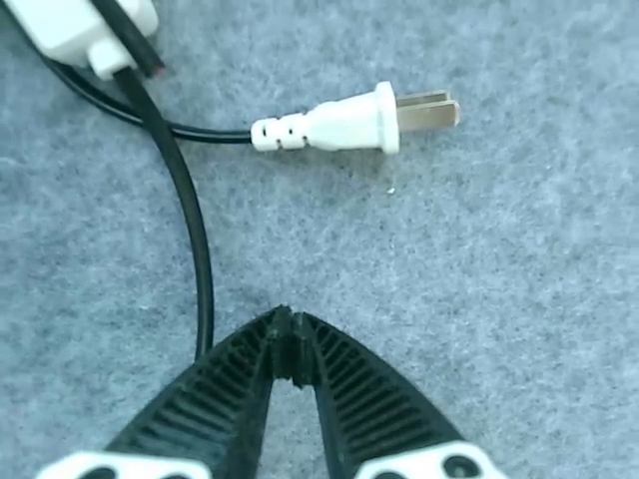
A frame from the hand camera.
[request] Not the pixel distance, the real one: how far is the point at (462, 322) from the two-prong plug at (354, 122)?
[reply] 73 millimetres
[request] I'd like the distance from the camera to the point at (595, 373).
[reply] 147 millimetres
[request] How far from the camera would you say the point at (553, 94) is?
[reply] 135 millimetres
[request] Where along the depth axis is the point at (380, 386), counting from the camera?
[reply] 95 millimetres
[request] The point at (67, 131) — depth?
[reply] 135 millimetres
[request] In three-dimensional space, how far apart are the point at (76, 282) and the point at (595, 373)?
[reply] 168 millimetres
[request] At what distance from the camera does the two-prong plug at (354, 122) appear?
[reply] 117 millimetres
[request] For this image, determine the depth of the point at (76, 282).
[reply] 141 millimetres
